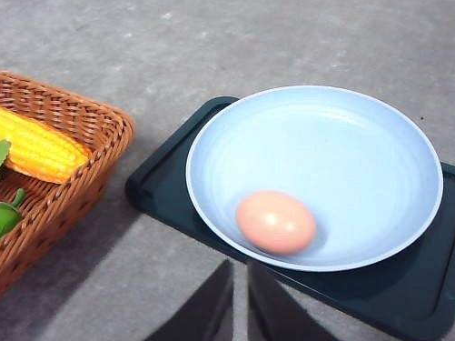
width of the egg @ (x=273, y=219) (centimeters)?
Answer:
roughly 5.7 cm
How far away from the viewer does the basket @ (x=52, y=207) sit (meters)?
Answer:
roughly 0.264 m
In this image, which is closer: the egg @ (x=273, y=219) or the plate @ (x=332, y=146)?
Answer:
the egg
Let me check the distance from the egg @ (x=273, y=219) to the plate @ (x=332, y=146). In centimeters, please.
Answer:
roughly 12.2 cm
